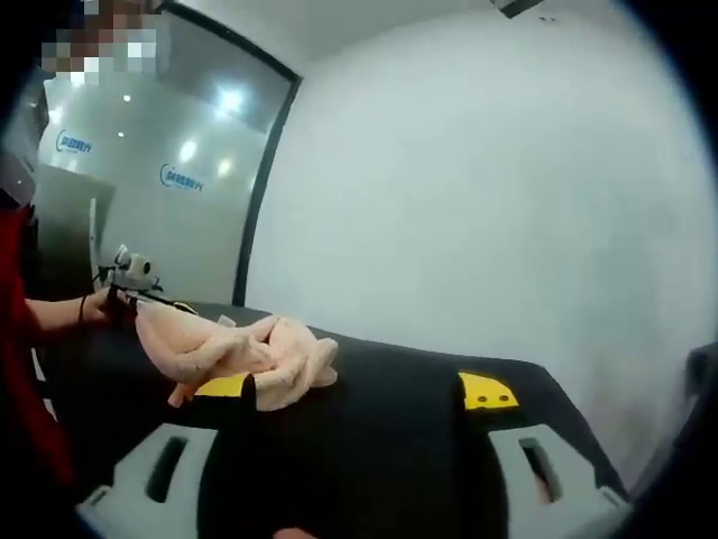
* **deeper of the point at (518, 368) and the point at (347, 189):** point at (347, 189)
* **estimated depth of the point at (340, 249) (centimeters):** 82.6
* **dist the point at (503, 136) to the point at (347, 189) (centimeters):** 57.9
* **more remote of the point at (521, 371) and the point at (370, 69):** point at (370, 69)
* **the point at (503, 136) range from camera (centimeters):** 51.5
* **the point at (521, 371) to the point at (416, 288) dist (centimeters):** 36.3
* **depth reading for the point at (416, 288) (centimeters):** 65.0
